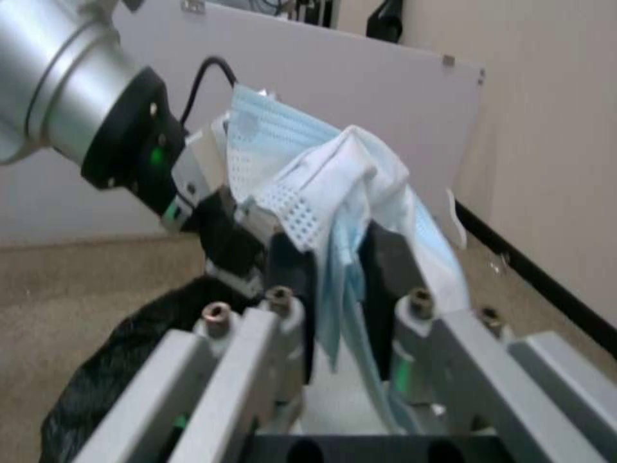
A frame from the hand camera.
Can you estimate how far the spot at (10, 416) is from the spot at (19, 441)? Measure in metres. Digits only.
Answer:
0.039
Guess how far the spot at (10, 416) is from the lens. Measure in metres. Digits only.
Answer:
0.428
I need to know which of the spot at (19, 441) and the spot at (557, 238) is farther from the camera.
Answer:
spot at (557, 238)
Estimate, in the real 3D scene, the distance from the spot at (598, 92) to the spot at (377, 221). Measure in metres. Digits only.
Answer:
1.011
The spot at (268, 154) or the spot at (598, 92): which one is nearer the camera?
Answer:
spot at (268, 154)
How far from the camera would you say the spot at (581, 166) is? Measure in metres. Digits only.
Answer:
0.840
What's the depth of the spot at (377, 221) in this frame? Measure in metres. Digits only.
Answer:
0.131
